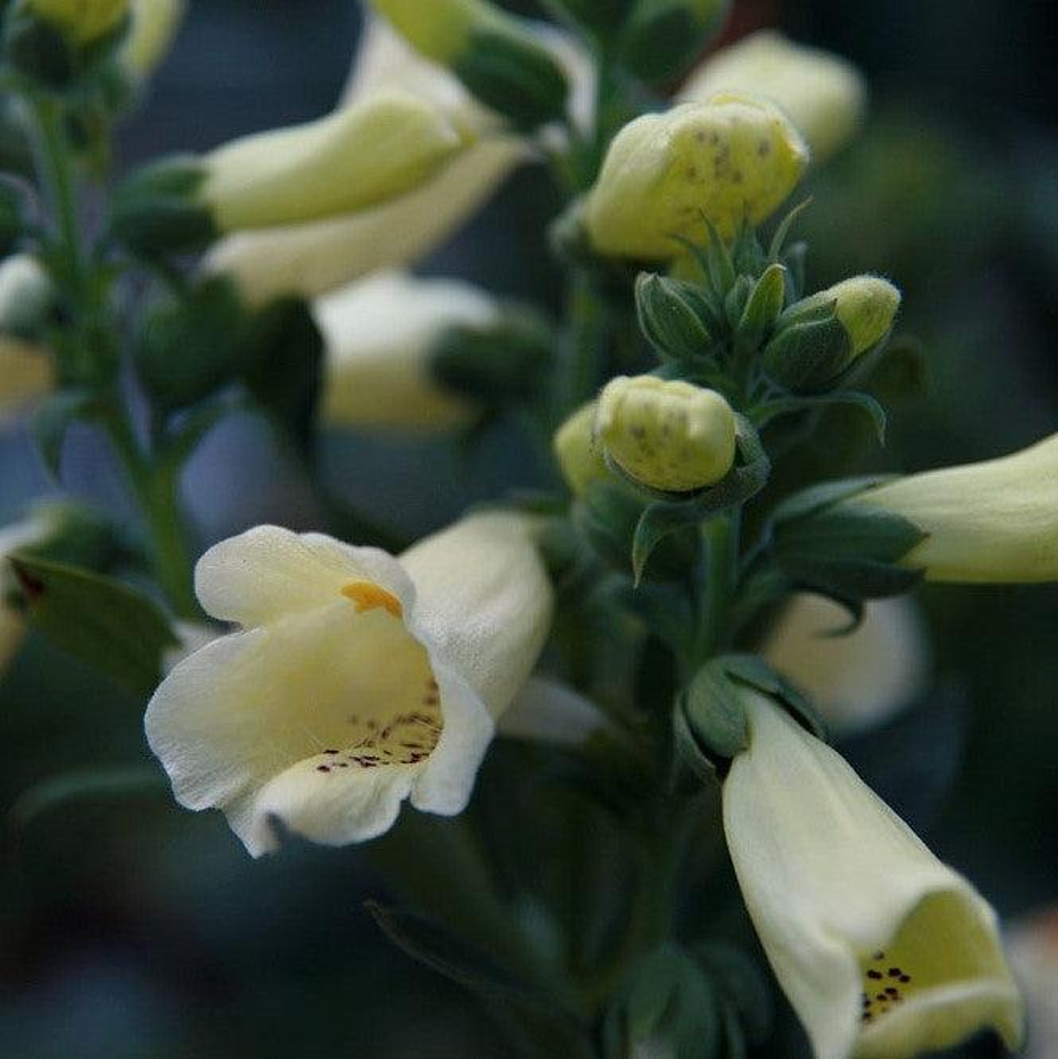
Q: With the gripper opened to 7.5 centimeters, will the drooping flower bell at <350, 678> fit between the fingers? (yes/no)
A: Yes
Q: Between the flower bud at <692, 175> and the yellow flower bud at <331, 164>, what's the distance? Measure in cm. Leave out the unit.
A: 6
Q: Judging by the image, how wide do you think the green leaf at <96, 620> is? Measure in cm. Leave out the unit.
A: 1
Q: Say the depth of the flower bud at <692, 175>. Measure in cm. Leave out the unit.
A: 32
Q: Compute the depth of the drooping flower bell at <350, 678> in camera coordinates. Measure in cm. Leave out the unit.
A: 32
